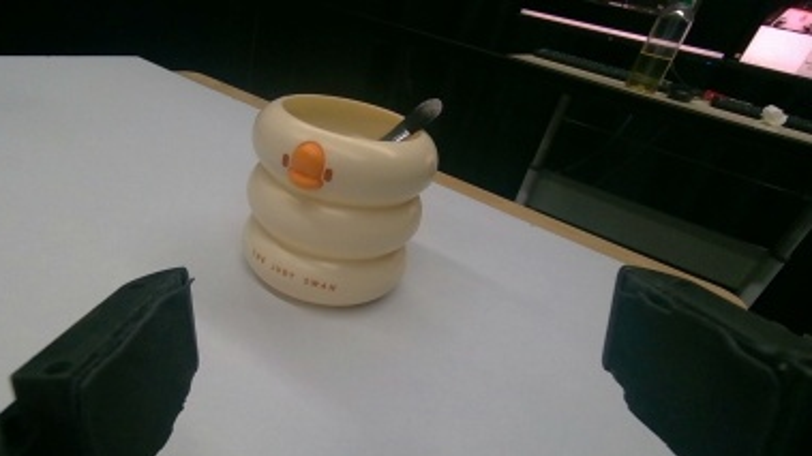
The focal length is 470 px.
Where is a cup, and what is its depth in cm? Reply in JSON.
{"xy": [337, 183], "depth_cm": 22.1}
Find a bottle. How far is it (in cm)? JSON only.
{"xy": [671, 26], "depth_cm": 111.8}
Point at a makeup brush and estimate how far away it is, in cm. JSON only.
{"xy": [425, 112], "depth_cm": 25.9}
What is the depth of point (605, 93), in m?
1.063
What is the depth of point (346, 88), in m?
1.653
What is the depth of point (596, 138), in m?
1.578
